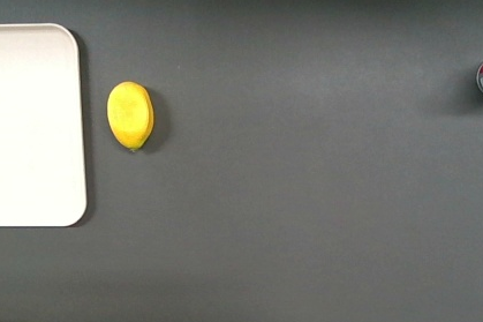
What distance is the lemon seen at (x=130, y=105) from the camera at?
56.3 centimeters
2.8 centimeters of clearance, enough for the lemon seen at (x=130, y=105)? (yes/no)
No
What would the lemon seen at (x=130, y=105) measure tip to tip?
8.5 centimeters
